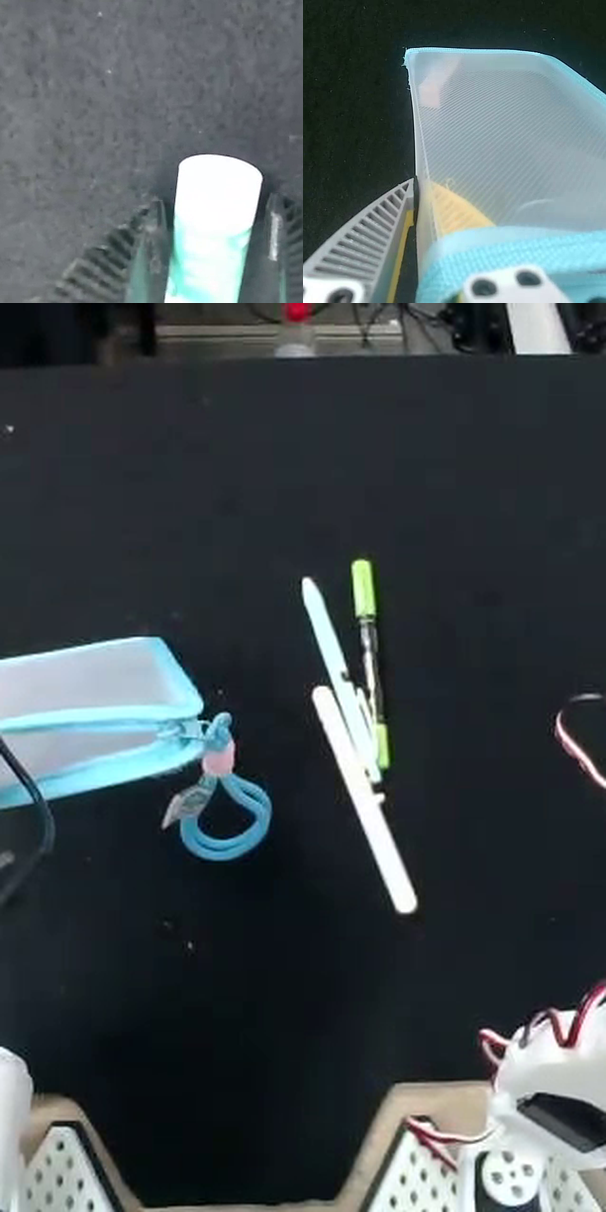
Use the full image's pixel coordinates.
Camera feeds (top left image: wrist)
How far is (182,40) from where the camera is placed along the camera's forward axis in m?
0.109

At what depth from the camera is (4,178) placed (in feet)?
0.415

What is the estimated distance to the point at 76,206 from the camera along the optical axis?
12.8cm

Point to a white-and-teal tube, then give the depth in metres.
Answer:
(207, 249), 0.116 metres

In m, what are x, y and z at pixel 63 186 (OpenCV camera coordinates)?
(-0.024, 0.010, 0.126)

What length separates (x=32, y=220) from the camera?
5.14 inches

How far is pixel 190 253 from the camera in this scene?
0.386 ft

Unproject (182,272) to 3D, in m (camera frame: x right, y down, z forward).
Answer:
(0.008, 0.033, 0.121)

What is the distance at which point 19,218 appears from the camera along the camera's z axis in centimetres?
13.1

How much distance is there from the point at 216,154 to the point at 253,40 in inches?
1.24

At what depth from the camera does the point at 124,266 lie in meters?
0.103

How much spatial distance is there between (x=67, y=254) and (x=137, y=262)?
0.036 meters

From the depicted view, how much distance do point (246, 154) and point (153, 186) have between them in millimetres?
27

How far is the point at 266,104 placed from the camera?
4.44 inches

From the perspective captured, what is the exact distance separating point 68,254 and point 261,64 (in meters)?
0.077
